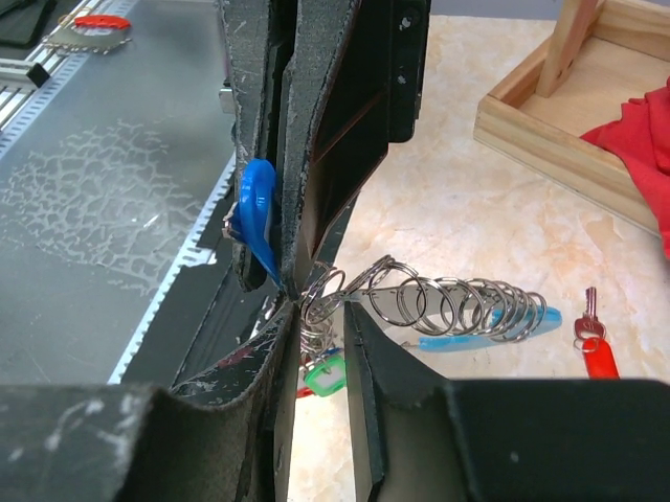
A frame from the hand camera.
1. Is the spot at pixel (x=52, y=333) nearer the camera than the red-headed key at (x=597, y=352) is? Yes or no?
no
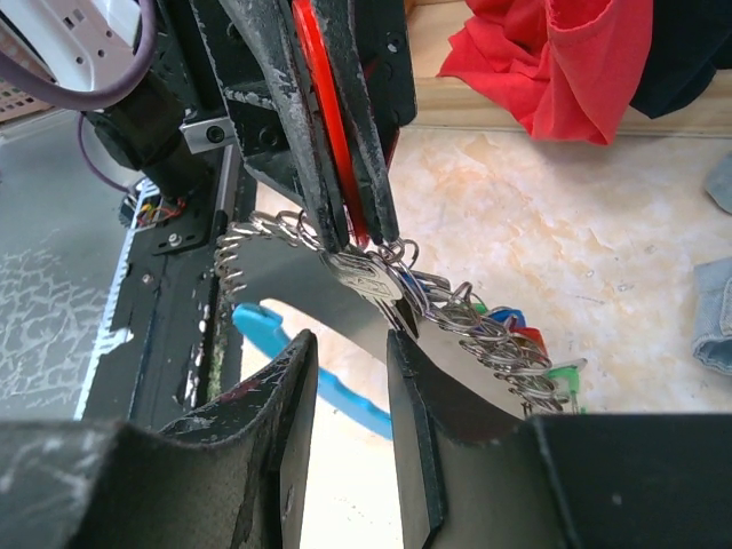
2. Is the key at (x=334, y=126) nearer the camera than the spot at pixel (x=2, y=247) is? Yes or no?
yes
